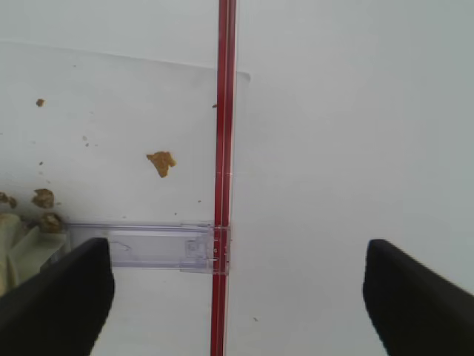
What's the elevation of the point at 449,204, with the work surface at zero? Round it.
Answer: Its height is 0 cm.
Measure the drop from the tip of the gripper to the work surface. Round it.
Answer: The drop is 14 cm.
